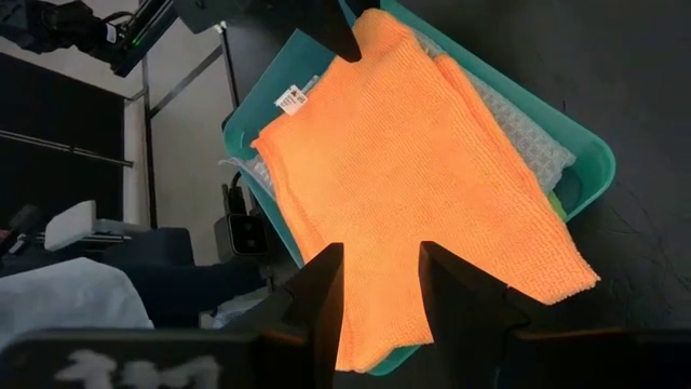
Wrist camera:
Measured only along the gripper's pointing direction, how far away from the fingertips is the yellow-orange towel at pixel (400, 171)?
1. 2.8 centimeters
2. 5.8 centimeters
3. 11.8 centimeters
3. 11.8 centimeters
Measured only along the gripper's pointing direction, how far away from the fingertips is the teal tray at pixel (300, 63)?
1. 12.0 centimeters
2. 24.4 centimeters
3. 49.3 centimeters
2. 24.4 centimeters
Measured only along the gripper's pointing direction, how far away from the fingertips is the white label at pixel (292, 101)?
1. 34.1 centimeters
2. 12.0 centimeters
3. 20.3 centimeters
3. 20.3 centimeters
